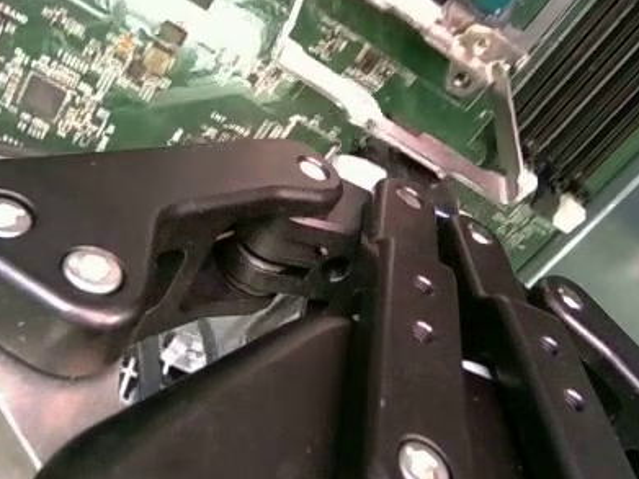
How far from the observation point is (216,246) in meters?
0.112

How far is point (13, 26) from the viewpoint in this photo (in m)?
0.182

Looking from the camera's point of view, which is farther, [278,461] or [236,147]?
[236,147]

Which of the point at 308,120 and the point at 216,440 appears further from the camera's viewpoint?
the point at 308,120

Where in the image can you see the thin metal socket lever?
(460,157)

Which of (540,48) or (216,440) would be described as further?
(540,48)

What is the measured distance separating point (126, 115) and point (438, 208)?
109 mm

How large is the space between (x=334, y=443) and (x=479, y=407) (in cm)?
2.6

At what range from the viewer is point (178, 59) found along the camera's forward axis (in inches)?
7.35

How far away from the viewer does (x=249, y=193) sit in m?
0.100

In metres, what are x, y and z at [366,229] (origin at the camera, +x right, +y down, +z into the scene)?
(0.008, -0.002, 0.113)

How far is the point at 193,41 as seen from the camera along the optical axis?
7.22 inches

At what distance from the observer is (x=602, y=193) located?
207mm

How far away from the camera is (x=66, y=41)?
184mm

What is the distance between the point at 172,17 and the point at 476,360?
130 mm

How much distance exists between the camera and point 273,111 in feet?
0.642

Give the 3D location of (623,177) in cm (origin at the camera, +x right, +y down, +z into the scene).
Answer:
(9.7, -2.0, 20.2)

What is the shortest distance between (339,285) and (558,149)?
0.112m
